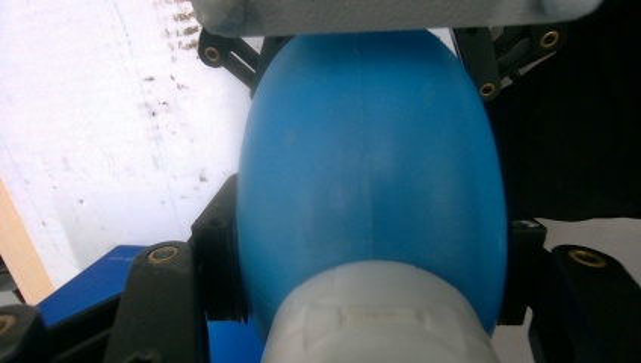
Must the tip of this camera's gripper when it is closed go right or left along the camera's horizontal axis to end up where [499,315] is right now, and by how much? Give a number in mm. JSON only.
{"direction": "right", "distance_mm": 35}

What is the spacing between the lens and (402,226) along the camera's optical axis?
64mm

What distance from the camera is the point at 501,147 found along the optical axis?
0.401 meters

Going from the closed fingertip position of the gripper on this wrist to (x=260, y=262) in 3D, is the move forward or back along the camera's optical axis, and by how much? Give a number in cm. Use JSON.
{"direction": "back", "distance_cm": 4.2}

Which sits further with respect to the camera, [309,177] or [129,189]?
[129,189]

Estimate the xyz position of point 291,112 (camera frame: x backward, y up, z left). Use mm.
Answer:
(-70, 15, 6)

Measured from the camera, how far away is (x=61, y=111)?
0.323m

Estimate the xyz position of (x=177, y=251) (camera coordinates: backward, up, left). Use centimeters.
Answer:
(-7.5, -1.6, 3.3)

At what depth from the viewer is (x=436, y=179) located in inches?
2.57

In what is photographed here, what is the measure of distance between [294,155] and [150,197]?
330 mm

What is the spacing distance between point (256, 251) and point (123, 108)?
0.309 metres

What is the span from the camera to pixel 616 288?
0.063m

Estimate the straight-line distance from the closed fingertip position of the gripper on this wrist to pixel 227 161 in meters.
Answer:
0.228

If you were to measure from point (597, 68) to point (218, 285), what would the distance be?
0.448 m

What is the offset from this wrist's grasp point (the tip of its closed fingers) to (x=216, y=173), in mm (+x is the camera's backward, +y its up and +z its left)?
(-210, 16, 112)

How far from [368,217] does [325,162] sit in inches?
0.54

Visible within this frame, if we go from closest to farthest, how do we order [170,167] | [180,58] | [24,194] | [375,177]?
[375,177] → [180,58] → [170,167] → [24,194]

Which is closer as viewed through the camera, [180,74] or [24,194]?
[180,74]

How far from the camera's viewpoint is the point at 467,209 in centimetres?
6.7

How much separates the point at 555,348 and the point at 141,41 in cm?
33.8

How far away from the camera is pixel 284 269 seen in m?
0.068

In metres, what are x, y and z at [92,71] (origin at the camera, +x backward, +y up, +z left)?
(-0.302, 0.102, 0.211)

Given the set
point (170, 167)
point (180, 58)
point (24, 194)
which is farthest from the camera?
point (24, 194)

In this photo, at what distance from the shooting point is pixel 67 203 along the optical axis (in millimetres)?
366

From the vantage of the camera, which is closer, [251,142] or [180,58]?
[251,142]

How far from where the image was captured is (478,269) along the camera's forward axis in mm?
68

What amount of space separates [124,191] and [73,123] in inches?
3.23
